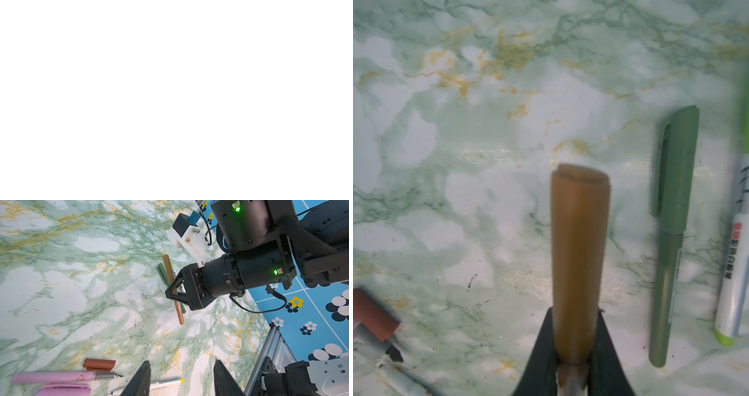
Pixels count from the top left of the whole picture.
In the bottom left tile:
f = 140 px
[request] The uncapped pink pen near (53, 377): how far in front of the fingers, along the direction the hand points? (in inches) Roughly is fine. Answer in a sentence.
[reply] Along where the gripper points, the separation between its tips and the uncapped pink pen near (53, 377) is 2 inches.
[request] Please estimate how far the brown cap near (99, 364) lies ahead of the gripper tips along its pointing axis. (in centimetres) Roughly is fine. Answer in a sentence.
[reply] For the fingertips to be even with the brown cap near (99, 364), the arm must advance 7 centimetres.
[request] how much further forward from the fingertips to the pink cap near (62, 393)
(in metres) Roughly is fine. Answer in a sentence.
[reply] Looking down the gripper's axis, the fingertips are behind the pink cap near (62, 393) by 0.04 metres.
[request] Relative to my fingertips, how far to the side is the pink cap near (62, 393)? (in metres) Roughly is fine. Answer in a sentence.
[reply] Compared with the fingertips, the pink cap near (62, 393) sits off to the side by 0.15 metres left.
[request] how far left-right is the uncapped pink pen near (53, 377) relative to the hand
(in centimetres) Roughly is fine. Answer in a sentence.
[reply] To be in line with the uncapped pink pen near (53, 377), the fingertips should slide 16 centimetres left.
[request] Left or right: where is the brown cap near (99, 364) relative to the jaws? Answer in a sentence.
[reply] The brown cap near (99, 364) lies to the gripper's left.
